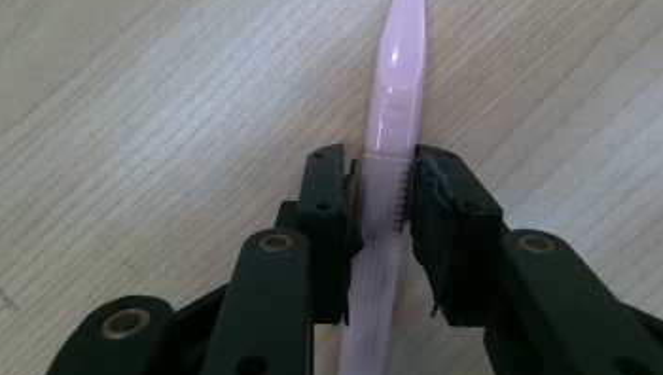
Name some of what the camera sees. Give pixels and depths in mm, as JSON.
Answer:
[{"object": "handle", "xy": [396, 61], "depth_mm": 99}]

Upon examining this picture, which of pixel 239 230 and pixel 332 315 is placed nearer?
pixel 332 315

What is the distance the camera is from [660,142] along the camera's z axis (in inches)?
4.11

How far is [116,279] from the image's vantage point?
0.387 feet

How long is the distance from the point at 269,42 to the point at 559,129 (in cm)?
7.8

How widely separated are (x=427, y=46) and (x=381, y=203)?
4.1 centimetres

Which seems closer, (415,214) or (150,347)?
(150,347)

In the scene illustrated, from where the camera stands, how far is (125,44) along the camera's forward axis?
0.344 feet

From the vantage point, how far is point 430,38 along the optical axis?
102 mm

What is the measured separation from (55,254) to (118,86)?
5.1 centimetres

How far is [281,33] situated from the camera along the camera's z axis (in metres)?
0.10

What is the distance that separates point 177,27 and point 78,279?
76 mm

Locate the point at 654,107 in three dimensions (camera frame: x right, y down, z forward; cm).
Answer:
(8.3, -2.1, 10.3)

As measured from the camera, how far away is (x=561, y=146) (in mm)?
106

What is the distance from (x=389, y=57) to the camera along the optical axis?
0.325 feet

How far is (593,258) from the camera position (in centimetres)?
11.1

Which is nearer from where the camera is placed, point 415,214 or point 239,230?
point 415,214

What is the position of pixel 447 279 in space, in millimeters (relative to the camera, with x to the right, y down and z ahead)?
(22, 17, 76)
